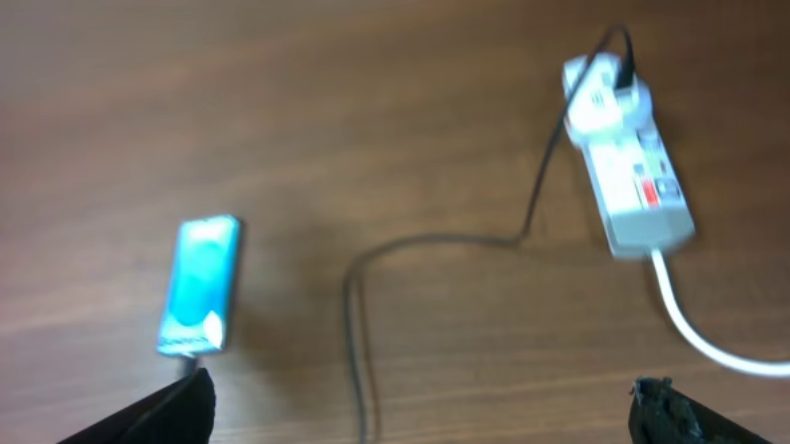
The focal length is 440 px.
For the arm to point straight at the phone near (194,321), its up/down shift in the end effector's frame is 17.5 cm down.
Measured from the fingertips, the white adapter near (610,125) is 34.2 cm away.
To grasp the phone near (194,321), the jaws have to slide left.
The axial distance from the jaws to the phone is 27.5 cm.
